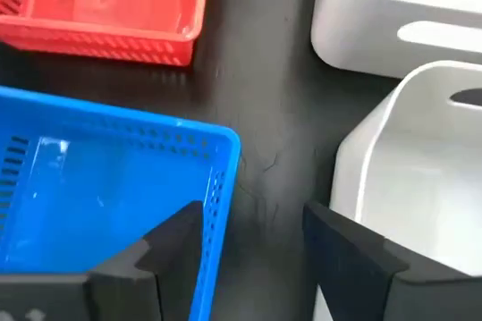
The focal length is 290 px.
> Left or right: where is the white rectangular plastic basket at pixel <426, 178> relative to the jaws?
right
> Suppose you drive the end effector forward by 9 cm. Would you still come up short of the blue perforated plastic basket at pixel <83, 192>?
no
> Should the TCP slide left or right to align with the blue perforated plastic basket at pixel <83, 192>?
left
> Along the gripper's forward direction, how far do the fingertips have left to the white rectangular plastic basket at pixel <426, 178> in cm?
about 7.6 cm
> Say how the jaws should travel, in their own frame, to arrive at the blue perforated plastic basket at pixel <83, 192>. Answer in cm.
10.4 cm to the left, 2.7 cm down, 7.3 cm forward
